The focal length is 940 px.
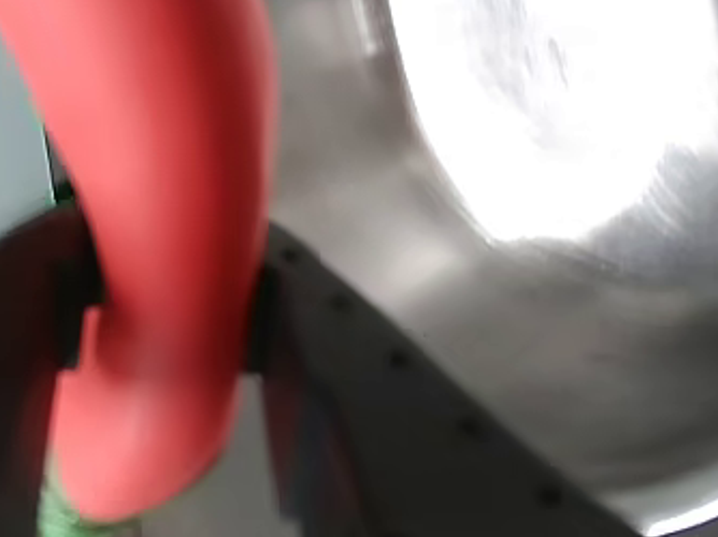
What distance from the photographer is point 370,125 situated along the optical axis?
288 mm

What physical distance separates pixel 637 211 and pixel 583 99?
35 millimetres

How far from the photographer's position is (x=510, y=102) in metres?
0.272

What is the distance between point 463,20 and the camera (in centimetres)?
27.3

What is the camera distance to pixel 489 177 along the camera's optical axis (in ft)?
0.931

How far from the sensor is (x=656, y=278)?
9.90 inches

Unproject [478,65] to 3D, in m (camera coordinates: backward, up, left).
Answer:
(-0.275, 0.062, -0.037)

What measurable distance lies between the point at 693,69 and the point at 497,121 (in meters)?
0.069

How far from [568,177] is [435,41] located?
59mm

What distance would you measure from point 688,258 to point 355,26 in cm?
12.4

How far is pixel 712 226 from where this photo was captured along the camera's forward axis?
23.7cm

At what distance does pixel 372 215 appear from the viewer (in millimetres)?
282

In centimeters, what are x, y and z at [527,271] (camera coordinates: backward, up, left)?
(-27.5, -0.1, -5.1)

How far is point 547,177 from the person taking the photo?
272mm

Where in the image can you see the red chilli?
(134, 110)
